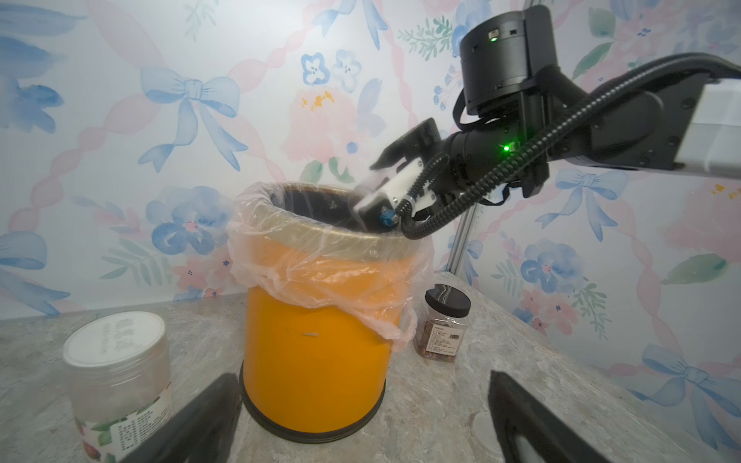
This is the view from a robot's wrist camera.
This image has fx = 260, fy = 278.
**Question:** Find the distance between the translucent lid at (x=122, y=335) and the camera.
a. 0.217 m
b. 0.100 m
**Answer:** a. 0.217 m

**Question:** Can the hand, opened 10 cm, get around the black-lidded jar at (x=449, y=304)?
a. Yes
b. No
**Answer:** a. Yes

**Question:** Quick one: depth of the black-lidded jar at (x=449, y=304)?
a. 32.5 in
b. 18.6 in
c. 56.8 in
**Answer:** b. 18.6 in

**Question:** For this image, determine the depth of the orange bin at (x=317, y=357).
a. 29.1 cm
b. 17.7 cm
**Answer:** a. 29.1 cm

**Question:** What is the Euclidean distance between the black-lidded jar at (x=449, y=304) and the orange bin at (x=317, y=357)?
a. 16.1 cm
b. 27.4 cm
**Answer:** b. 27.4 cm

